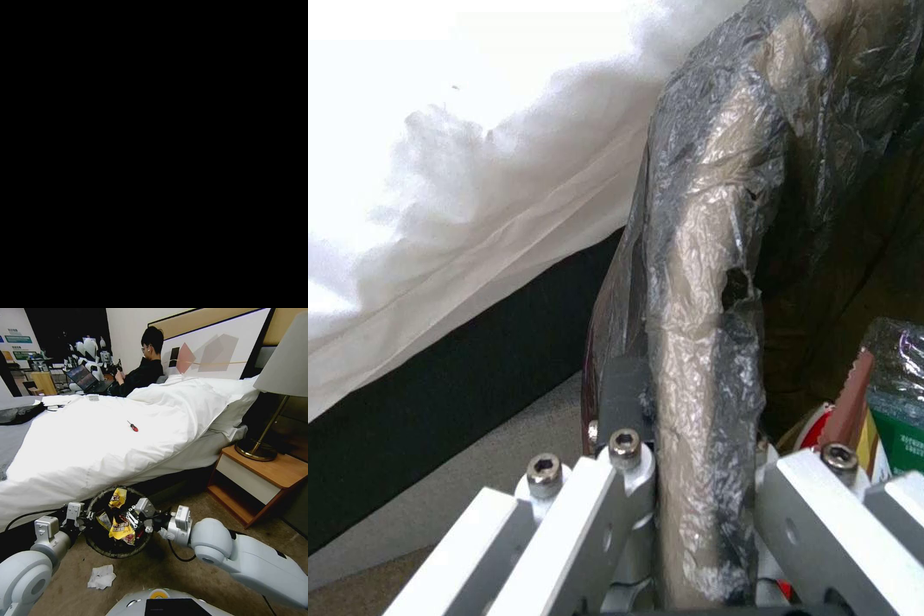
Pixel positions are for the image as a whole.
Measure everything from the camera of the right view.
Query: How far back from the lens is the spot at column 384, row 550? A rough figure will do.
Result: Roughly 55 centimetres.
Query: How far back from the lens is the spot at column 387, row 352? A rough figure will do.
Result: Roughly 29 centimetres.
Query: How far back from the lens is the spot at column 724, row 360? A rough figure will do.
Result: Roughly 9 centimetres.
